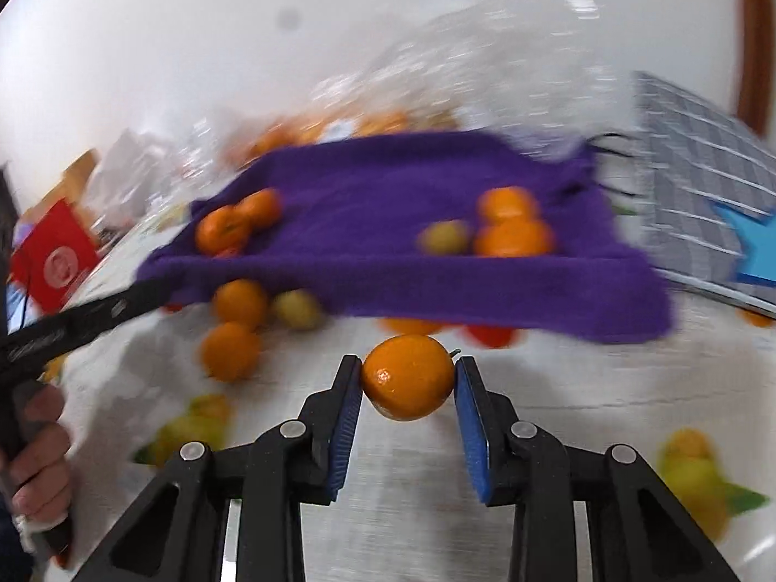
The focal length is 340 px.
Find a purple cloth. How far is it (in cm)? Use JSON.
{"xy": [357, 199], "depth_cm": 29.8}
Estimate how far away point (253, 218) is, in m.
0.268
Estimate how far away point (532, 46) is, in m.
0.272
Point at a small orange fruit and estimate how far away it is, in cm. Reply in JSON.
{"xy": [408, 378], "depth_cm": 10.5}
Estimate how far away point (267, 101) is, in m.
0.495
